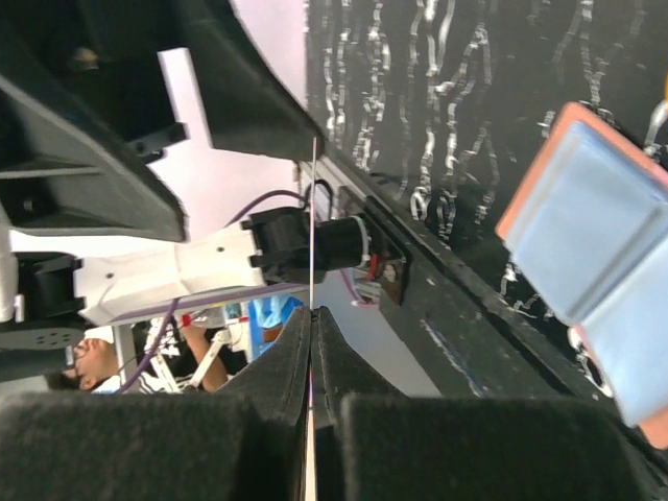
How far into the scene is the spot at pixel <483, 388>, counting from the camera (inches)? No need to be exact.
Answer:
15 in.
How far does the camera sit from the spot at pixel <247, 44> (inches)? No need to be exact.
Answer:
8 in.
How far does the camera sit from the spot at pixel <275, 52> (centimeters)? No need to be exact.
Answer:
70 cm.
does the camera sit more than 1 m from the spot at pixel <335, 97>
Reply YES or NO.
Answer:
NO.
